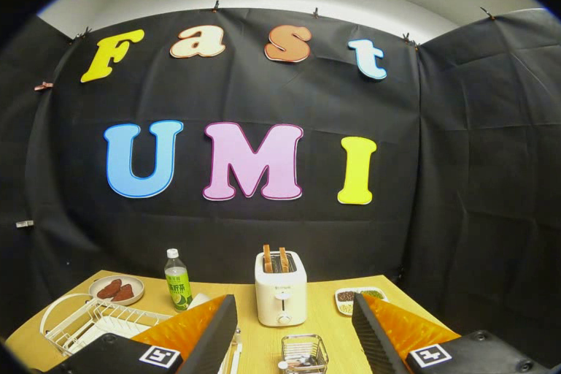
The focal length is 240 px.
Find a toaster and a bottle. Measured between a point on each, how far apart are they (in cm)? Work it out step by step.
Toaster: pixel (280, 288), depth ≈ 49.2 cm
Bottle: pixel (178, 279), depth ≈ 50.5 cm
Difference across the image ≈ 25.5 cm
Depth difference = 50.5 - 49.2 = 1.3 cm
Distance = √(difference across the image² + depth difference²) = √(25.5² + 1.3²) = 25.5 cm
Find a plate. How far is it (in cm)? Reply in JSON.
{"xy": [132, 299], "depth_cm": 49.7}
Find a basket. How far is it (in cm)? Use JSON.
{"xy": [304, 361], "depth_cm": 36.0}
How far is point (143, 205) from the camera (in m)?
0.70
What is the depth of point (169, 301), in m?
0.56
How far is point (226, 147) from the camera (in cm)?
75.3
